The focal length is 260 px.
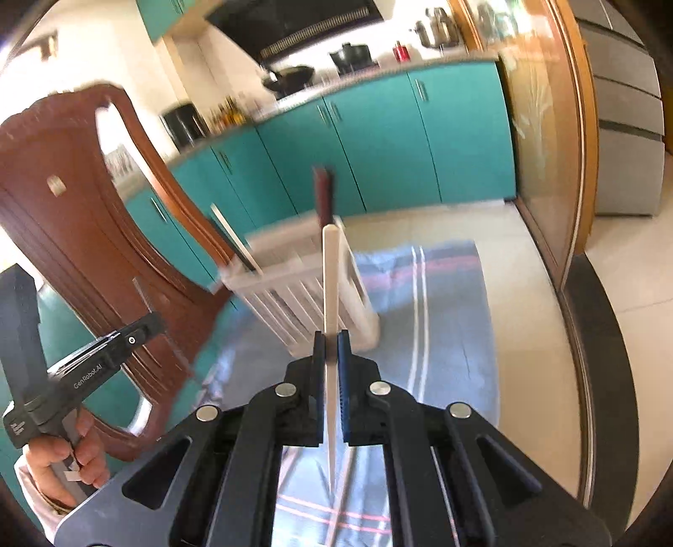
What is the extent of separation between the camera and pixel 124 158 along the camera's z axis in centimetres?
69.4

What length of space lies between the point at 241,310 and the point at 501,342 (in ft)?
2.439

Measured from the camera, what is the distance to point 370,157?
3.912 feet

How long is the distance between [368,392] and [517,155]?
1.344m

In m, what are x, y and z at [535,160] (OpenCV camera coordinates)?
(0.797, -0.444, 0.711)

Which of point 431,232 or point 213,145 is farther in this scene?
point 431,232

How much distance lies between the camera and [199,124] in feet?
3.500

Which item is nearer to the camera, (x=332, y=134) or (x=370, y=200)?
(x=332, y=134)

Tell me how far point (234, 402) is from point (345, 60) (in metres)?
1.506

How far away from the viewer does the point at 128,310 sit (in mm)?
265

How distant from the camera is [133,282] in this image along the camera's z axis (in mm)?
283

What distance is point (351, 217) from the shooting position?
1.479 m

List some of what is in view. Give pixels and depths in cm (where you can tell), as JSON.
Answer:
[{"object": "pale chopstick", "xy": [330, 278]}, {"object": "blue cloth", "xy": [446, 320], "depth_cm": 29.8}]

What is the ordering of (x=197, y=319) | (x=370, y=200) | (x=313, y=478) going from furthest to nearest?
(x=370, y=200), (x=197, y=319), (x=313, y=478)

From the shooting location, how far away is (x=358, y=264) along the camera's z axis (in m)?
0.443

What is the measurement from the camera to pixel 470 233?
3.508 ft

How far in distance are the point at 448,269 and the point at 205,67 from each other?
7.278 feet

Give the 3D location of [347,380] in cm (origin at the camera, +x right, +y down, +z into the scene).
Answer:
(0.5, 3.8, 8.6)
